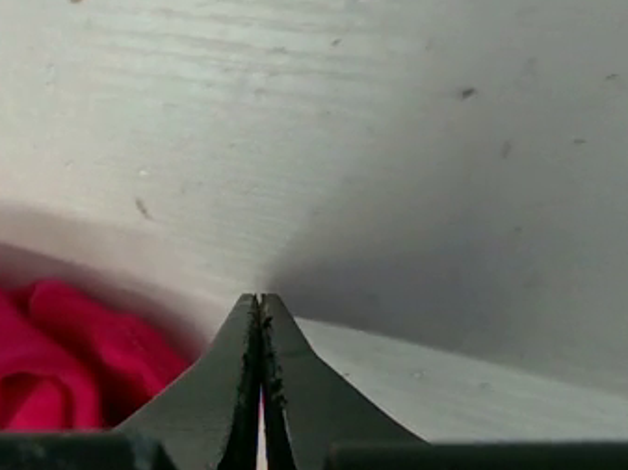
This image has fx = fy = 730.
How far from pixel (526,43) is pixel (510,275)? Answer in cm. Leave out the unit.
4.2
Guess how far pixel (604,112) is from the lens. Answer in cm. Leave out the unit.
10.7
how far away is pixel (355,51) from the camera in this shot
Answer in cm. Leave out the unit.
11.5
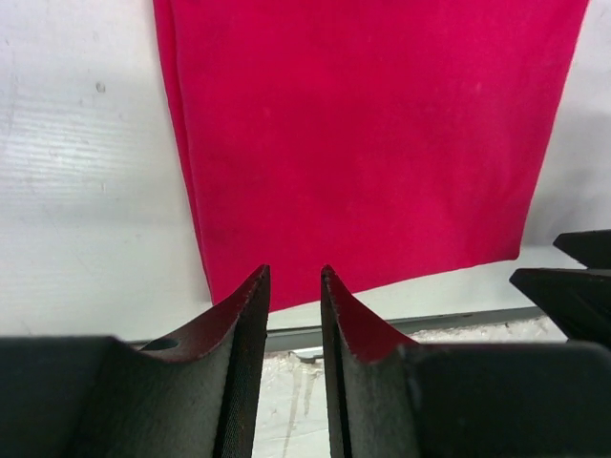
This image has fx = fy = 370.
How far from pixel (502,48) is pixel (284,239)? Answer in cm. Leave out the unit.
17.3
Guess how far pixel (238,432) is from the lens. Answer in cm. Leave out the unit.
8.8
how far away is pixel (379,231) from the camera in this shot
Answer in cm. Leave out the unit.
24.2
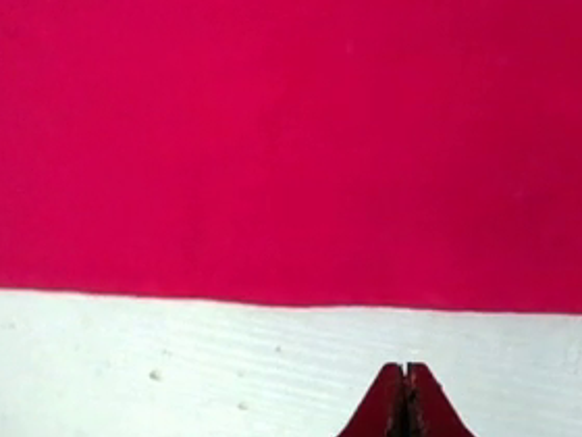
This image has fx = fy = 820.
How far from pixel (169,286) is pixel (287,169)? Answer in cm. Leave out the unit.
5.9
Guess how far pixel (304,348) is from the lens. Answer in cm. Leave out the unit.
23.7
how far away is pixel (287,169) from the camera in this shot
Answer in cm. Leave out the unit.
21.7
